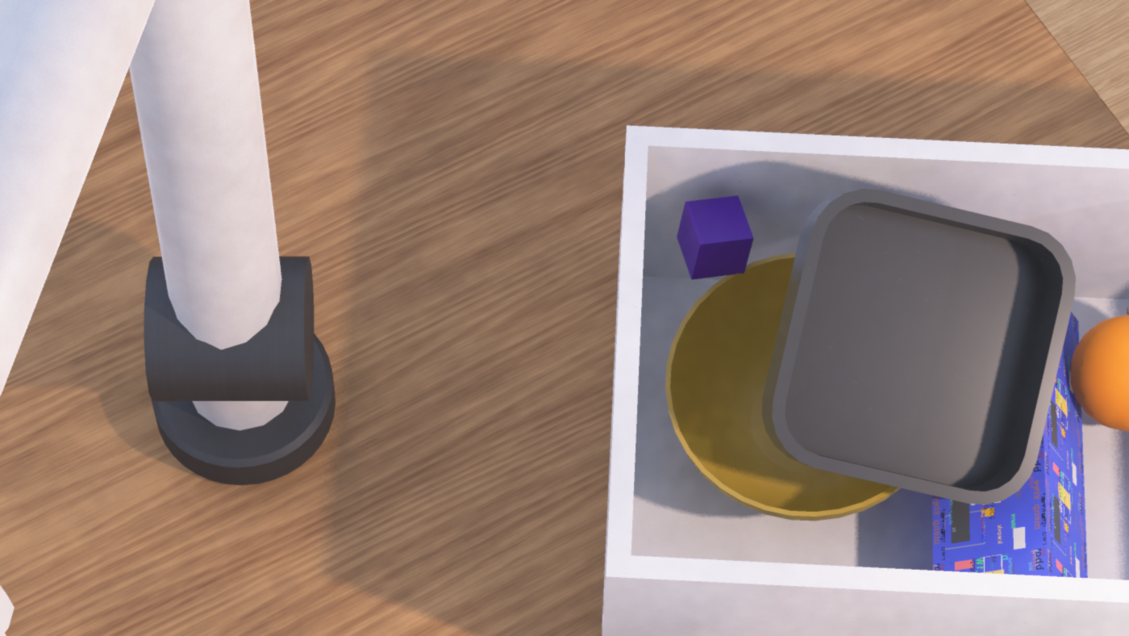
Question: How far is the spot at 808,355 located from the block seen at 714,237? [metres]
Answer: Around 0.10m

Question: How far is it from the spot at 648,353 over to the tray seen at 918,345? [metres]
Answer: Around 0.22m

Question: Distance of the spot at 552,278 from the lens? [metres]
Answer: Around 1.95m

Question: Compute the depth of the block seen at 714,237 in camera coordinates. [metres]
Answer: Around 1.82m

